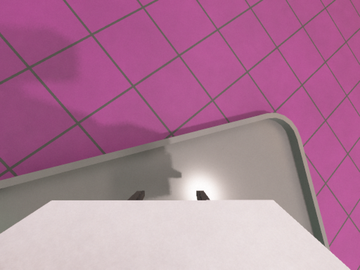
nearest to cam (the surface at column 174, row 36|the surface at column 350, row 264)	surface at column 174, row 36
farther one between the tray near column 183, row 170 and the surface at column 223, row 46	surface at column 223, row 46
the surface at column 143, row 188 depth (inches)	5.4
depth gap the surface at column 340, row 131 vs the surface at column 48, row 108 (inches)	3.2
